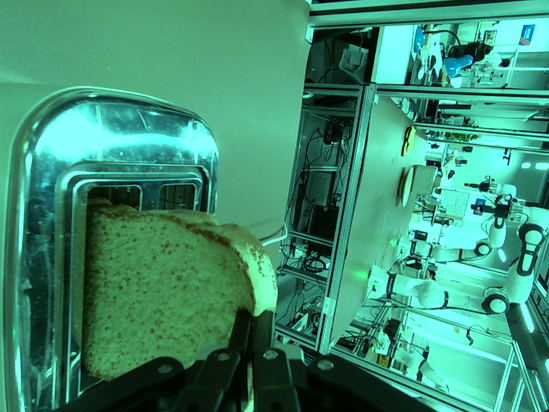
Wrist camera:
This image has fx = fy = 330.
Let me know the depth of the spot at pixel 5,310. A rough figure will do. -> The spot at pixel 5,310 lies at roughly 162 mm from the camera.
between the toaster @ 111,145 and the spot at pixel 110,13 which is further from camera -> Of the two, the toaster @ 111,145 and the spot at pixel 110,13, the farther is the spot at pixel 110,13.
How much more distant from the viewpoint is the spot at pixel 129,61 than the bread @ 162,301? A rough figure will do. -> How much farther the spot at pixel 129,61 is than the bread @ 162,301 from the camera: 190 mm.
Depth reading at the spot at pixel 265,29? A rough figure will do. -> In this image, the depth of the spot at pixel 265,29 is roughly 579 mm.
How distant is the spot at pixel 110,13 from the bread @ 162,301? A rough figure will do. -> Straight-line distance, the bread @ 162,301 to the spot at pixel 110,13: 319 mm.
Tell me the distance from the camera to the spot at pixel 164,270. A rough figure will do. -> From the viewpoint of this photo, the spot at pixel 164,270 is 178 mm away.
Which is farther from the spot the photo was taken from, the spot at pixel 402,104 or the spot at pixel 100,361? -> Checking the spot at pixel 402,104 against the spot at pixel 100,361, the farther from the camera turns out to be the spot at pixel 402,104.
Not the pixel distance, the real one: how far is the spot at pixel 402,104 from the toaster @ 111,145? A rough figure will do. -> Going straight from the spot at pixel 402,104 to the toaster @ 111,145 covers 1822 mm.
